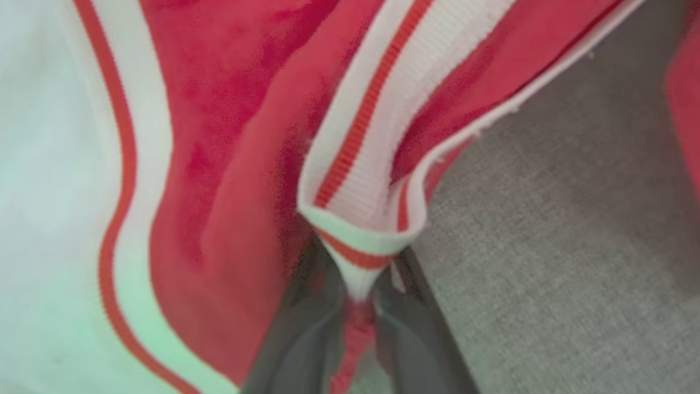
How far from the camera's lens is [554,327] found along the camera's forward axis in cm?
14.5

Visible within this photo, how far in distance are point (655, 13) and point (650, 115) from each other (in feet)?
0.097

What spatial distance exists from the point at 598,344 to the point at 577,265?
0.025m

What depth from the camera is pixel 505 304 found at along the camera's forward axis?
0.144 m

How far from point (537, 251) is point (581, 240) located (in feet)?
0.043

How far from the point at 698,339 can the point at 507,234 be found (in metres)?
0.067

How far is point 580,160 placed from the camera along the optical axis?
0.451 ft

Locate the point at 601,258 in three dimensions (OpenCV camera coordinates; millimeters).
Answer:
(73, 18, 141)

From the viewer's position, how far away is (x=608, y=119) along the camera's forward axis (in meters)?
0.136

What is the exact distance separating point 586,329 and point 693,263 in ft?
0.122

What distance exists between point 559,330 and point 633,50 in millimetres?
84

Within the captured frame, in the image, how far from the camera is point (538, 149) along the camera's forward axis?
0.452ft

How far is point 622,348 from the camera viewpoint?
0.145m

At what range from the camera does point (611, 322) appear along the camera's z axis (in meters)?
0.144

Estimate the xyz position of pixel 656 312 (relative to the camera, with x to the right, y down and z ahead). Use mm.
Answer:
(91, 34, 144)

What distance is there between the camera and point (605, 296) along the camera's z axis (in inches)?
5.63

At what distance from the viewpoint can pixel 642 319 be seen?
5.67 inches

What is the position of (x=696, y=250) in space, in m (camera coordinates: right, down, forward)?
(0.102, 0.016, 0.141)
